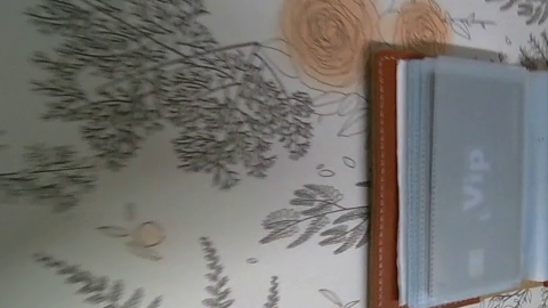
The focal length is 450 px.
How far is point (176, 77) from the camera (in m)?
0.131
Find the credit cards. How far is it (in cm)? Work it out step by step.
Position in the image: (476, 185)
Edges: (504, 64), (504, 291)
Size in the image = 291 - 64 = 227 px
Physical size ≈ 9.7 cm
Depth = focal length × physical size / size in the image = 450 × 9.7 / 227 = 19.2 cm
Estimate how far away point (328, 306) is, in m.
0.161
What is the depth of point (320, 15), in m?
0.154
